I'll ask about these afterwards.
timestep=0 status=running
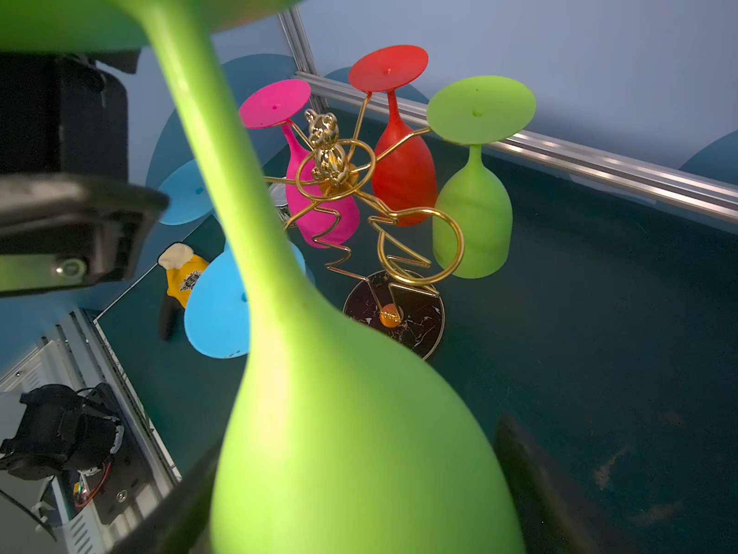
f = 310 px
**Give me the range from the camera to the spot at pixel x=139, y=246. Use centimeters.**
11.3 centimetres

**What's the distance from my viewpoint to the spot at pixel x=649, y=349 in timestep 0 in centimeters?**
39.8 centimetres

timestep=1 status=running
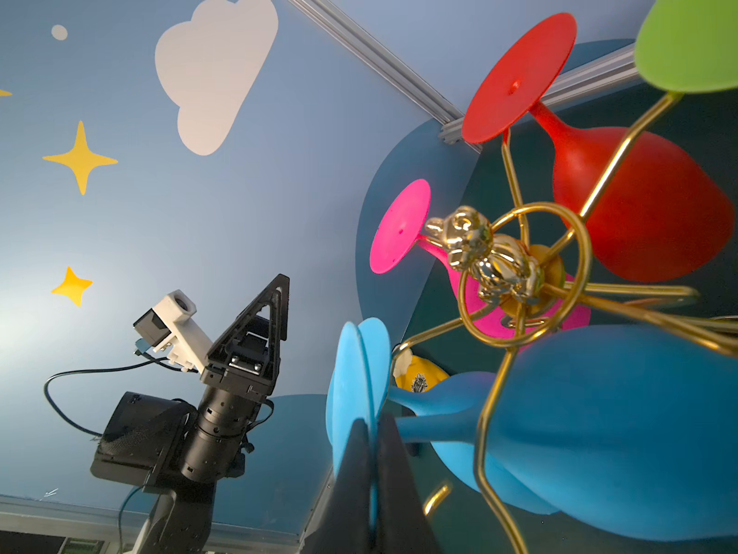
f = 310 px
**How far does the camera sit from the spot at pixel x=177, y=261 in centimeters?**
59.5 centimetres

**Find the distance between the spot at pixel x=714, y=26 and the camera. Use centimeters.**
9.5 centimetres

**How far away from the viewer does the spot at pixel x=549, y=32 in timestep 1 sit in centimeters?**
16.4 centimetres

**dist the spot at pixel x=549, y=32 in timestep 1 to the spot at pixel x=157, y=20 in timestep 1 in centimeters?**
65.5 centimetres

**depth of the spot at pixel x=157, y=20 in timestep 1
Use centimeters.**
51.1 centimetres

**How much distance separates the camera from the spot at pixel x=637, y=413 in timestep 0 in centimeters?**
37.1 centimetres

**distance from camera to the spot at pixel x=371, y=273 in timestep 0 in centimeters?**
53.1 centimetres

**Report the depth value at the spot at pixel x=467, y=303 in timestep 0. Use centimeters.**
47.5 centimetres

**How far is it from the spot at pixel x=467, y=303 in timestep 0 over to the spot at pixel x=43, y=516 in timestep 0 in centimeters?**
66.6 centimetres

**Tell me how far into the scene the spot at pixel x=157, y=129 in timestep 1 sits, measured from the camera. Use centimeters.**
54.2 centimetres

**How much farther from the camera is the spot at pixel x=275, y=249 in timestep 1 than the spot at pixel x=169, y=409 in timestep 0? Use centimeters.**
15.6 centimetres

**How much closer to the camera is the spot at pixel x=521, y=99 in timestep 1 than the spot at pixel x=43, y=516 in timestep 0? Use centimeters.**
28.9 centimetres

